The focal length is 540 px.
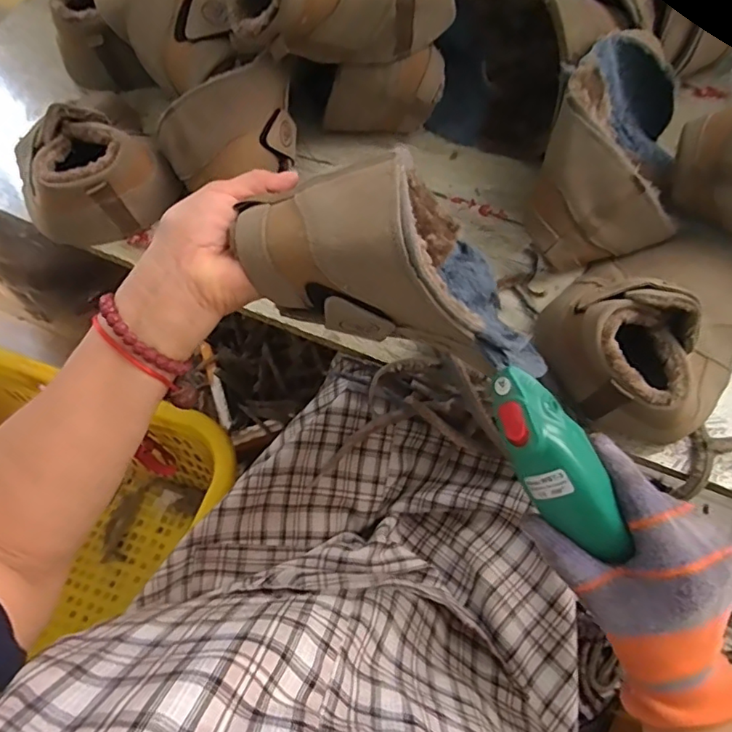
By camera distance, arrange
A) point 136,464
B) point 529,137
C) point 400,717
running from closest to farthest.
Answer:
point 400,717
point 529,137
point 136,464

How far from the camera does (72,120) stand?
0.527 metres

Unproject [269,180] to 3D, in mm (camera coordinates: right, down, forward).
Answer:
(-62, -120, 350)

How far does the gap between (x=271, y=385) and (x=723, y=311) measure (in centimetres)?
64.5

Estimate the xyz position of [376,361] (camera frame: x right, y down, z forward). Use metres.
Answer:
(0.010, -0.005, 0.525)

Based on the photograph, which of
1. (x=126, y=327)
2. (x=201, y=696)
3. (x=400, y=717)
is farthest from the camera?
(x=126, y=327)

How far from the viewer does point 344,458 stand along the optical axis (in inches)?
19.88

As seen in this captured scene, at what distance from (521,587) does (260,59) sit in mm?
554

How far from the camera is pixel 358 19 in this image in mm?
479

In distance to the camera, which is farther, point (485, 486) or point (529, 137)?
point (529, 137)

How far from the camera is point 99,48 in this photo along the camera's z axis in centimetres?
62.8

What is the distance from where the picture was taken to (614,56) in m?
0.542

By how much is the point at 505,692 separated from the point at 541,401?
0.724ft

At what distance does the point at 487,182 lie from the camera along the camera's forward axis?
0.629 metres

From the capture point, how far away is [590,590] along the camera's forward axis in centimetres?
31.0

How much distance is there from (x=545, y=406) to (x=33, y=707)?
0.268 meters

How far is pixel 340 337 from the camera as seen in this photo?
54.3cm

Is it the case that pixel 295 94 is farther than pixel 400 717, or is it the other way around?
pixel 295 94

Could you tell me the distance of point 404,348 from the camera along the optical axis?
0.534 metres

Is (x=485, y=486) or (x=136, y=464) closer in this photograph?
(x=485, y=486)

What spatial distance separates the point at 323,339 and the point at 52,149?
0.318 meters

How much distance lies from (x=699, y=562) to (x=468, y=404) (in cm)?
23.1

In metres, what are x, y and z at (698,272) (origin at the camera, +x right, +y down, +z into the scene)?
(0.327, -0.092, 0.531)
